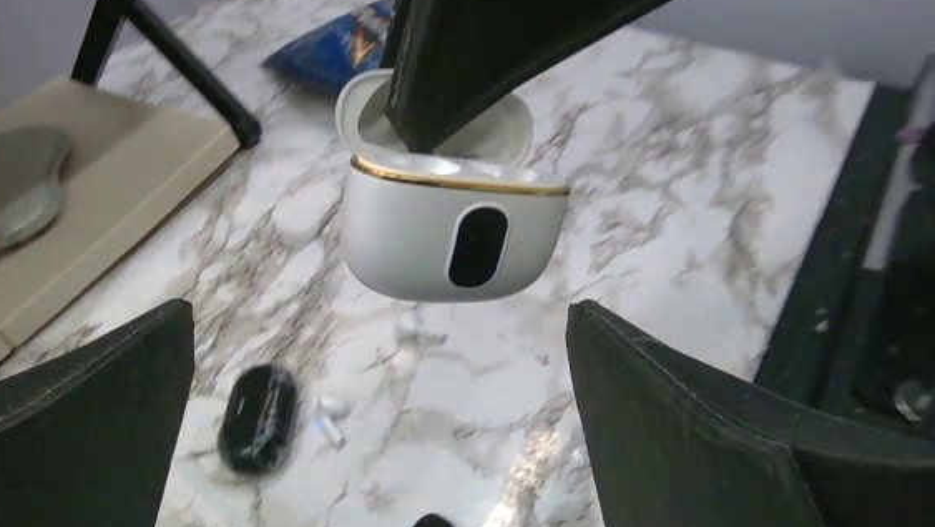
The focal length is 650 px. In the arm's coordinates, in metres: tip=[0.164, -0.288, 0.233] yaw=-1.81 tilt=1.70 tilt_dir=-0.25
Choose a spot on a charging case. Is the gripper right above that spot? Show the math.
Charging case: at (454, 226)
Spot straight below the gripper: (380, 317)
Error right in the picture ≈ 0.018 m
Error up in the picture ≈ 0.006 m
Picture right, in the arm's axes = (cos(yaw), sin(yaw)) = (cos(-1.81), sin(-1.81)) = (-0.237, -0.972)
Picture up, in the arm's axes = (-sin(yaw), cos(yaw)) = (0.972, -0.237)
Move = error right * picture right + error up * picture up = 0.018 * (-0.237, -0.972) + 0.006 * (0.972, -0.237) = (0.002, -0.019) m
Target = tip + move = (0.164, -0.288) + (0.002, -0.019) = (0.166, -0.307) m
Distance to move = sqrt(0.002^2 + (-0.019)^2) = 0.019 m
Lined up (within 0.02 m)? 0.019 < 0.02, so yes
